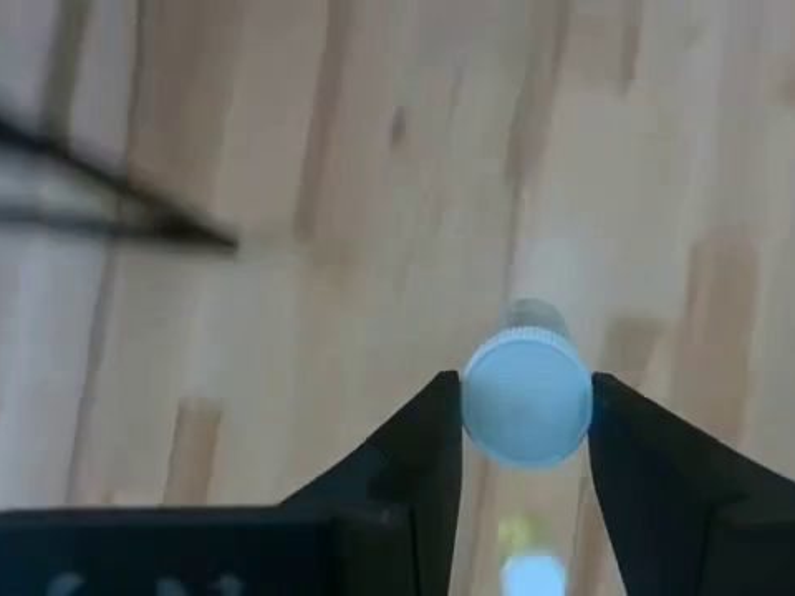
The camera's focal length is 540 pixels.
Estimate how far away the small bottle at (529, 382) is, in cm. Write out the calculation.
True span: about 2.4 cm
Edges: (461, 382), (592, 382)
Apparent span = 592 - 461 = 131 px
Distance = focal length * true span / apparent span = 540 * 2.4 / 131 = 9.9 cm
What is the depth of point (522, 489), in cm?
29.0
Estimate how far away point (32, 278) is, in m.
0.27
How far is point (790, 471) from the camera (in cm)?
30.2
